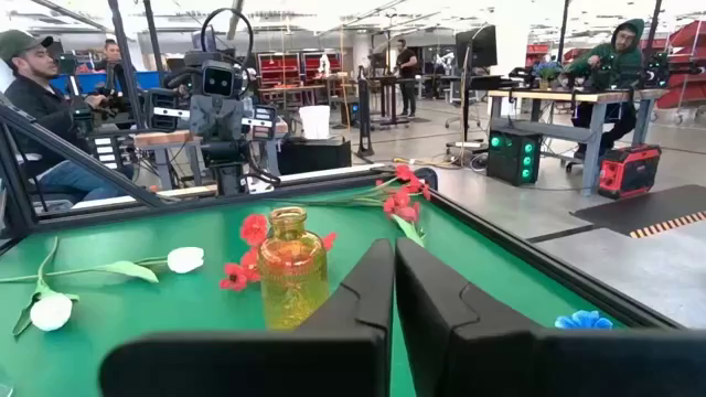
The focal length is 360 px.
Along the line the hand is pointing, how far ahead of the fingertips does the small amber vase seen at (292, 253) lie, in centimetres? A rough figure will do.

17 centimetres in the pointing direction.

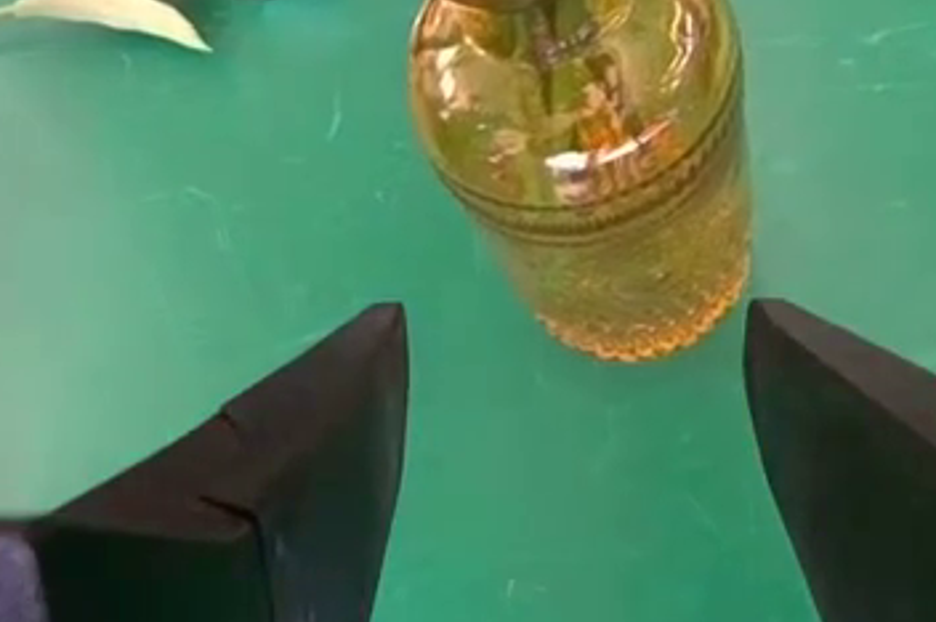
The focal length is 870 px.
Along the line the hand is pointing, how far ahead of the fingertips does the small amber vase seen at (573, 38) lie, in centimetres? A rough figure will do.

4 centimetres in the pointing direction.

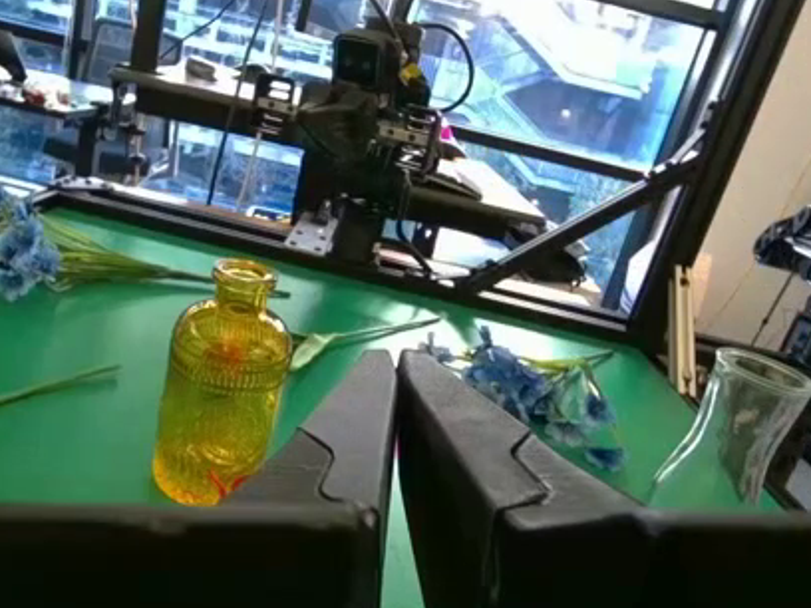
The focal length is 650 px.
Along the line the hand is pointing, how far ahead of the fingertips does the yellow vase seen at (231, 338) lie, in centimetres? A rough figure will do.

20 centimetres in the pointing direction.

